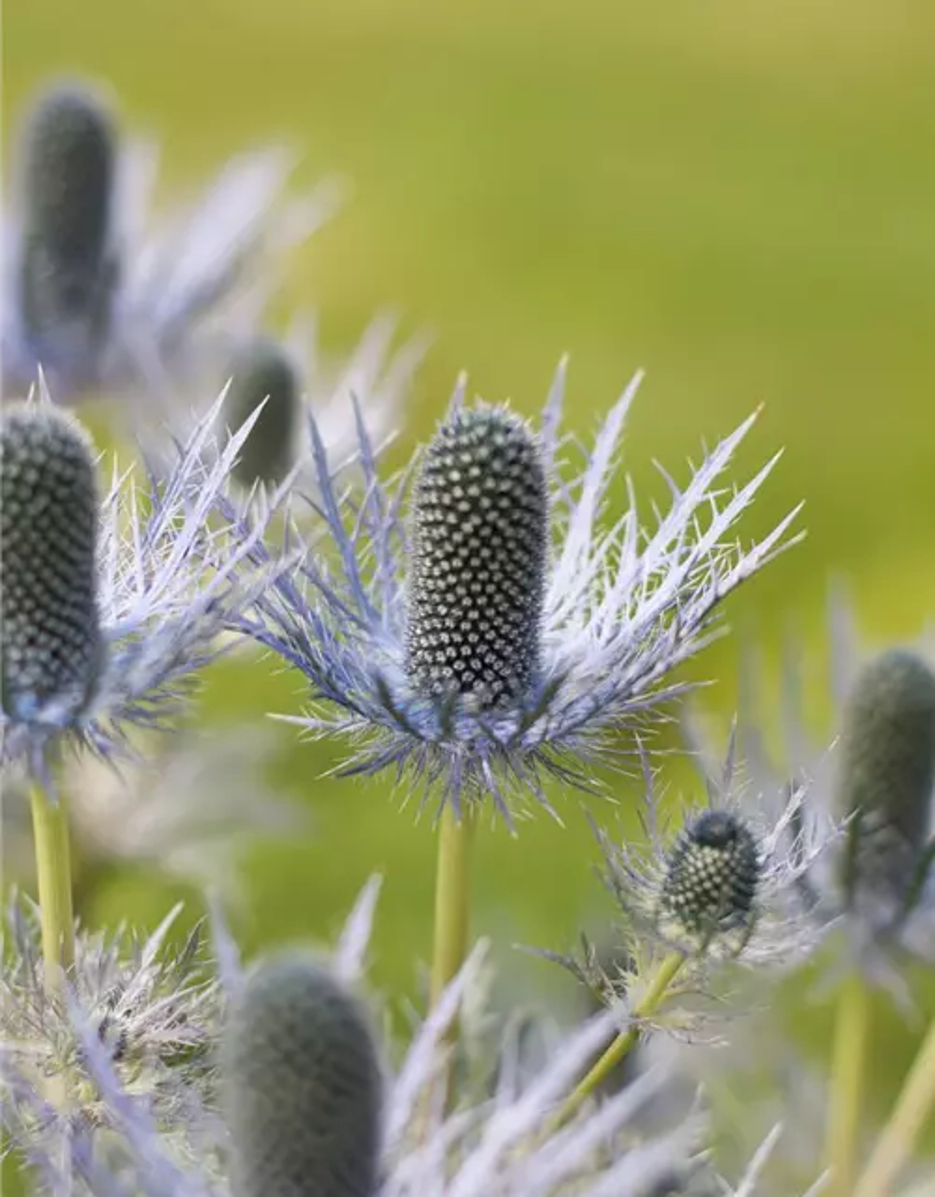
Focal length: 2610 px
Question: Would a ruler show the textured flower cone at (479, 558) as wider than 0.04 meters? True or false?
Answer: False

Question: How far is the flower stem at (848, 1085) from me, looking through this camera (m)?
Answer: 0.395 meters

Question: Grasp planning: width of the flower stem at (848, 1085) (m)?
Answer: 0.005 meters

